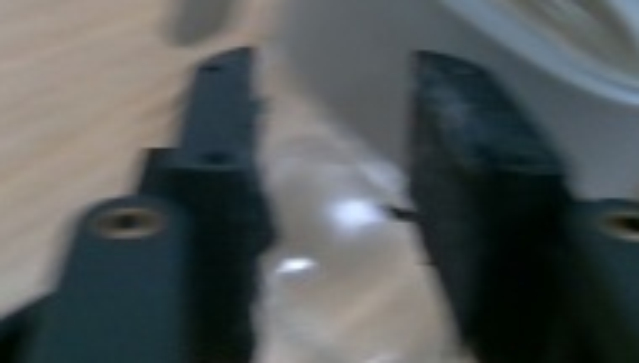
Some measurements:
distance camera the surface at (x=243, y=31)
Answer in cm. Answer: 24.7 cm
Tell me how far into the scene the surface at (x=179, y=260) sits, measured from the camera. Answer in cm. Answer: 6.7 cm
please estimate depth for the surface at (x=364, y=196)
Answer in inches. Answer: 8.4 in
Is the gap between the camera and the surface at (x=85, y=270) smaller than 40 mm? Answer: No
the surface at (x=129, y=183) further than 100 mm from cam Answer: Yes
